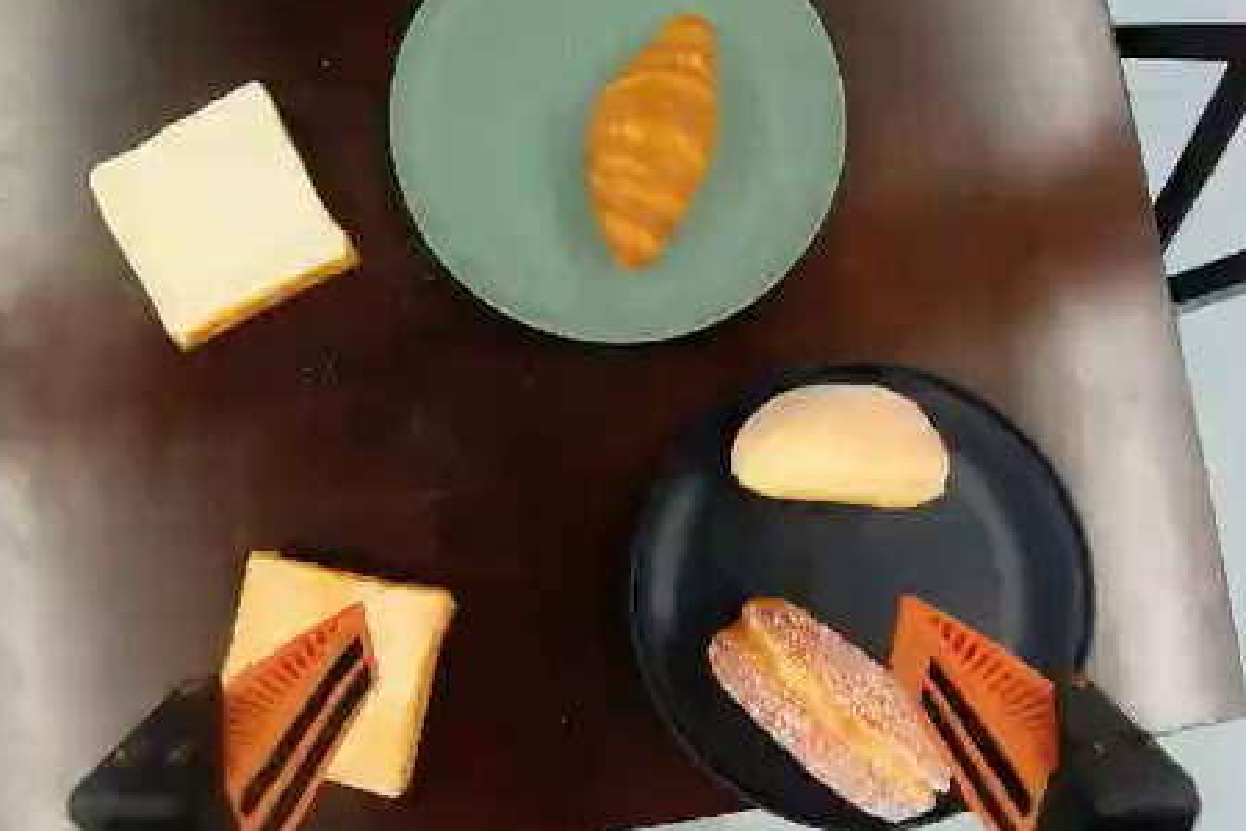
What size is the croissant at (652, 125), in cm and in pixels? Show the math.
True size: about 11.7 cm
Edge pixels: (652, 40), (652, 261)
Size in pixels = 261 - 40 = 221 px
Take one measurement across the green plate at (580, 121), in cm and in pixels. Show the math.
True size: about 25.7 cm
Edge pixels: (391, 121), (843, 121)
Size in pixels = 843 - 391 = 452 px
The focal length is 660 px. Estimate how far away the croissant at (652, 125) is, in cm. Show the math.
Depth = focal length * true size / size in pixels = 660 * 11.7 / 221 = 34.9 cm
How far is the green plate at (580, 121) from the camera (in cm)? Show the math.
Depth = focal length * true size / size in pixels = 660 * 25.7 / 452 = 37.5 cm
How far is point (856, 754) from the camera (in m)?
0.320
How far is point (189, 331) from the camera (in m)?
0.365
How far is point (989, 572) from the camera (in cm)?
38.2
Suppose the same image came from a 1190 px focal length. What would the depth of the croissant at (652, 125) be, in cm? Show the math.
Depth = focal length * true size / size in pixels = 1190 * 11.7 / 221 = 63.0 cm
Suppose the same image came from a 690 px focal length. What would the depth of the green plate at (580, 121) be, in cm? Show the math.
Depth = focal length * true size / size in pixels = 690 * 25.7 / 452 = 39.2 cm
